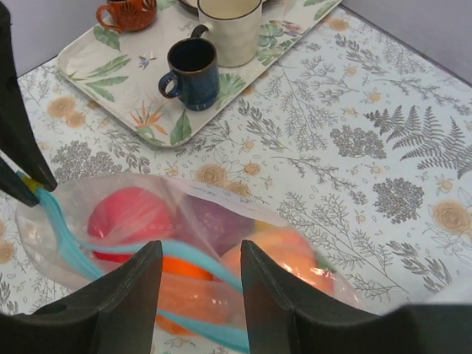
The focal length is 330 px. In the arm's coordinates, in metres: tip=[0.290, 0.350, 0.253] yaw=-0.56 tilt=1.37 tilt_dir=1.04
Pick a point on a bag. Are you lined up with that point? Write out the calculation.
Bag: pixel (77, 249)
Going straight down, the gripper lands at: (227, 327)
Gap right in the picture ≈ -0.078 m
Gap up in the picture ≈ 0.017 m
Picture right, in the arm's axes = (cos(yaw), sin(yaw)) = (cos(-0.56), sin(-0.56)) = (0.847, -0.531)
Picture up, in the arm's axes = (-sin(yaw), cos(yaw)) = (0.531, 0.847)
Move = gap right · picture right + gap up · picture up = -0.078 · (0.847, -0.531) + 0.017 · (0.531, 0.847) = (-0.057, 0.056) m
Goal = tip + move = (0.290, 0.350) + (-0.057, 0.056) = (0.233, 0.406) m
Distance to move = √((-0.057)² + 0.056²) = 0.080 m
Lined up (within 0.02 m)? 0.080 ≥ 0.02, so no
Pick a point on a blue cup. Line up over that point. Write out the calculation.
Blue cup: pixel (192, 62)
Going straight down, the gripper lands at: (227, 327)
Gap right in the picture ≈ -0.034 m
Gap up in the picture ≈ 0.333 m
Picture right, in the arm's axes = (cos(yaw), sin(yaw)) = (cos(-0.56), sin(-0.56)) = (0.847, -0.531)
Picture up, in the arm's axes = (-sin(yaw), cos(yaw)) = (0.531, 0.847)
Move = gap right · picture right + gap up · picture up = -0.034 · (0.847, -0.531) + 0.333 · (0.531, 0.847) = (0.148, 0.300) m
Goal = tip + move = (0.290, 0.350) + (0.148, 0.300) = (0.438, 0.650) m
Distance to move = √(0.148² + 0.300²) = 0.335 m
Lined up before the move (within 0.02 m)? 0.335 ≥ 0.02, so no
